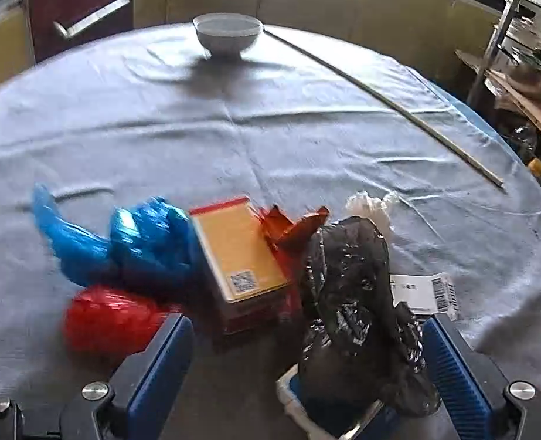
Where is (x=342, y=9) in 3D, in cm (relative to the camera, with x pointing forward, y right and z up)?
(133.8, 29.0, 90.9)

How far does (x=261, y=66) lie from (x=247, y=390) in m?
0.499

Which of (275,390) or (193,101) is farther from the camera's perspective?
(193,101)

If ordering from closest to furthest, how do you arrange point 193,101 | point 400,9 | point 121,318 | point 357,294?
point 357,294 → point 121,318 → point 193,101 → point 400,9

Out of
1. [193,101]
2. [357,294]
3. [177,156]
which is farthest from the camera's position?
[193,101]

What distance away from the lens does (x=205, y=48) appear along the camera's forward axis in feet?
1.937

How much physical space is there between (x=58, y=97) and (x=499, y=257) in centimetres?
60.9

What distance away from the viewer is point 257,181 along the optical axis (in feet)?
1.175

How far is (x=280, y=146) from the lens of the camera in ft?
1.328

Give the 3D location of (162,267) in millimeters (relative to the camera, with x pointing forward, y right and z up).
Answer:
(223, -70, -30)

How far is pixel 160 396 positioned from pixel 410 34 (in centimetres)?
168.3

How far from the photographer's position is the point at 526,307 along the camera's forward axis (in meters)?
0.272

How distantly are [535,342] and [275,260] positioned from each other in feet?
0.828

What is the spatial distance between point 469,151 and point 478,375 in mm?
475

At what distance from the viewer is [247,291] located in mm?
218

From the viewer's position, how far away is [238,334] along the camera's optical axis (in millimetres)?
246

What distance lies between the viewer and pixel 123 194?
32.6 centimetres

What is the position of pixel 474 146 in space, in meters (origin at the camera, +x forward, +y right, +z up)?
(0.473, 0.305, 0.112)

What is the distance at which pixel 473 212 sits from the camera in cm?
36.9

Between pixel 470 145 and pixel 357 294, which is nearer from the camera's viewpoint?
pixel 357 294

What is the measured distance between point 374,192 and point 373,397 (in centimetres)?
24.7

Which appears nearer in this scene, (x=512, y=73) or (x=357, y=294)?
(x=357, y=294)

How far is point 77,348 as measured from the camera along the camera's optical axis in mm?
207
